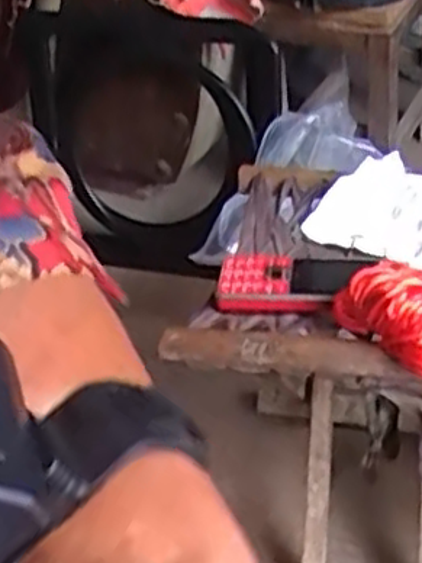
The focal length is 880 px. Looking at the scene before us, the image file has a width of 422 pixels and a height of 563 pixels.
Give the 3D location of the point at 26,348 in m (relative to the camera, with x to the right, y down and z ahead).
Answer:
(-0.056, 0.020, 0.277)

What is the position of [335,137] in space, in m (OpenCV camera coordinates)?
(0.155, -0.180, 1.078)

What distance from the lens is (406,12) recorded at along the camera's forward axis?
3.521 feet

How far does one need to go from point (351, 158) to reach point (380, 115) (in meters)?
0.112

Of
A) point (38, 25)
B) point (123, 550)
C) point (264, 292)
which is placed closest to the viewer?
point (123, 550)

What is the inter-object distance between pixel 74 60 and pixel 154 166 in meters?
0.193

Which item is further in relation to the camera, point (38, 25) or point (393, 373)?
point (38, 25)

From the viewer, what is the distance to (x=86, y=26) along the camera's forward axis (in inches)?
45.26

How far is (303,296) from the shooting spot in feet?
2.047

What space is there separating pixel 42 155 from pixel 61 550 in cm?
18.1

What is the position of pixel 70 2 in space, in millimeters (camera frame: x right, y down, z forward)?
(-184, -365, 1143)

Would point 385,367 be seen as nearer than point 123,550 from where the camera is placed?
No

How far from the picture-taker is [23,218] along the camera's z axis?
0.317m

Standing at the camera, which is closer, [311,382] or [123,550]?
[123,550]

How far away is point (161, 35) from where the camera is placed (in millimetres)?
1079

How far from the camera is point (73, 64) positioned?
3.980 ft

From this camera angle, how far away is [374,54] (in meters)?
1.078

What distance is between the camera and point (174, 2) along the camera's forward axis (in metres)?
1.051

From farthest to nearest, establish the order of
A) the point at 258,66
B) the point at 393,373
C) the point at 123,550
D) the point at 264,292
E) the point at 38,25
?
the point at 38,25
the point at 258,66
the point at 264,292
the point at 393,373
the point at 123,550

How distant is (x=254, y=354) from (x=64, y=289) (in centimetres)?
31.6

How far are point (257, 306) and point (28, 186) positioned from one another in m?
0.325

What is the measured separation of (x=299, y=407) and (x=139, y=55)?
556 millimetres

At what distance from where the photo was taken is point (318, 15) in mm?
1046
